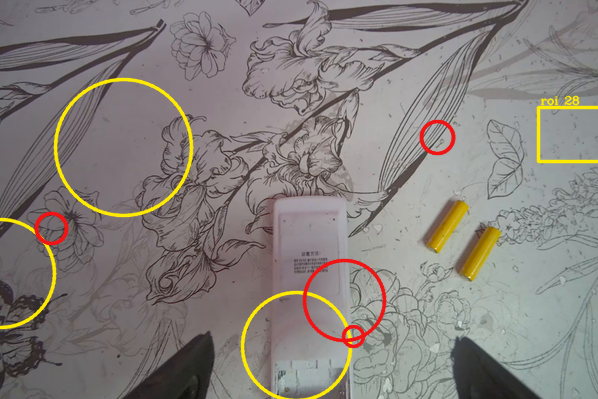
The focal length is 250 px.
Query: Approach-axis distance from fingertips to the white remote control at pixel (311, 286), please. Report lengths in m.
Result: Counting only the direction the gripper points, the white remote control at pixel (311, 286) is ahead of the jaw tips by 0.072 meters.
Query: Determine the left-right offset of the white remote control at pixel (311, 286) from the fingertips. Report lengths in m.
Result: The left/right displacement of the white remote control at pixel (311, 286) relative to the tool tip is 0.013 meters left.
